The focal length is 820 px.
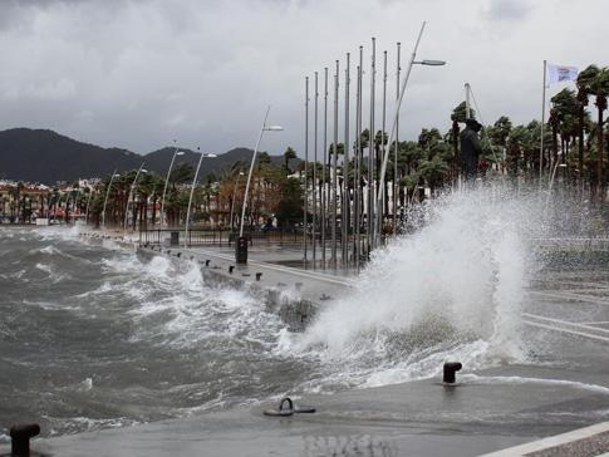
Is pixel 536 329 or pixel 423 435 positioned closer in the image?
pixel 423 435

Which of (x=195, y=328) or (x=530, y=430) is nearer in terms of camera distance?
(x=530, y=430)

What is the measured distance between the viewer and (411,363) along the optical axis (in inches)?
492

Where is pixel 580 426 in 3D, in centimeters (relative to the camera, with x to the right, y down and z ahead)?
(247, 177, 726)

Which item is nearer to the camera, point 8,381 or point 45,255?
point 8,381

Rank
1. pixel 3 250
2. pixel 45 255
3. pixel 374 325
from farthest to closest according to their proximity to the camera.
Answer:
pixel 3 250 → pixel 45 255 → pixel 374 325

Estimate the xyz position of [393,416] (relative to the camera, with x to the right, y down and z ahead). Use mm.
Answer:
(862, 1815, 7886)

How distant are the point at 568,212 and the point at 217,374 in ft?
200

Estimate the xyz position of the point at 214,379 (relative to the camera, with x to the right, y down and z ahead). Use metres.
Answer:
(-1.53, 2.57, 13.91)

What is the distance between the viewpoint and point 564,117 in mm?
75022

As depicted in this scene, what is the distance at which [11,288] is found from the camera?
33793 mm

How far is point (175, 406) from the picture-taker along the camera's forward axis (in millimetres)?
11975

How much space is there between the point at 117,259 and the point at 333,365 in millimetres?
41476

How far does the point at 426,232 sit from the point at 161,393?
656cm

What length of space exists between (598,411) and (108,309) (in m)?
19.8

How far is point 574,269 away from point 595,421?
2551 cm

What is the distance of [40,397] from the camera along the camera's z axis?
496 inches

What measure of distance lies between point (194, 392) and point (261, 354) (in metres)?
3.63

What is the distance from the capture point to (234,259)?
4148 centimetres

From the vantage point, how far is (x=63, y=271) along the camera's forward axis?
4199 centimetres

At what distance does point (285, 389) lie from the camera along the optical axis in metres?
12.5

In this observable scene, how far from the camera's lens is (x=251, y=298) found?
24.7m

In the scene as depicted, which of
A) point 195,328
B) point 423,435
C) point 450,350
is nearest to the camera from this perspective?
point 423,435
